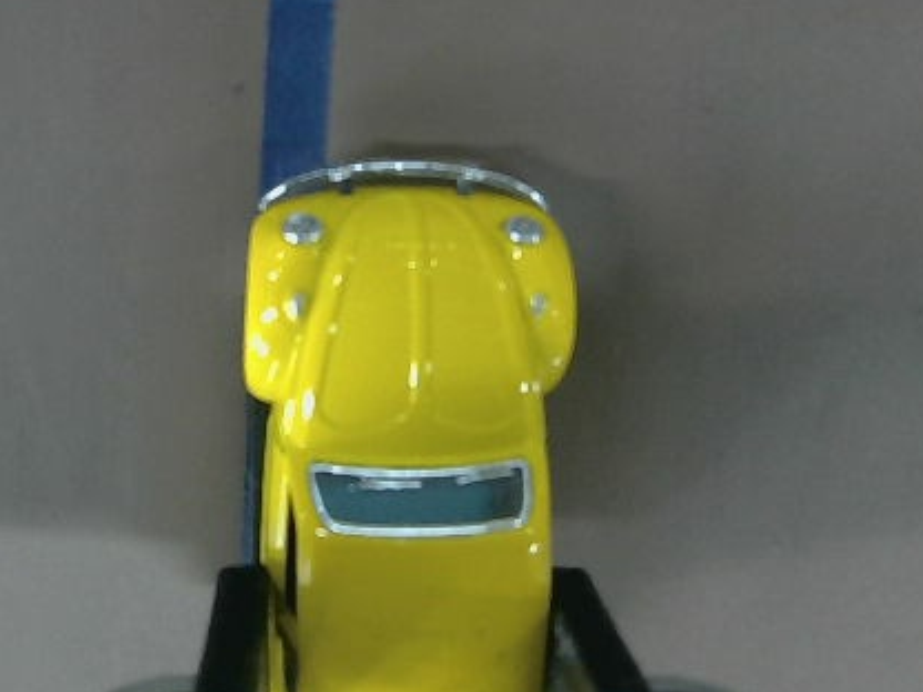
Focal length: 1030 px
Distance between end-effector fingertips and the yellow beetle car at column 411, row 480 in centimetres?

~4.0 centimeters

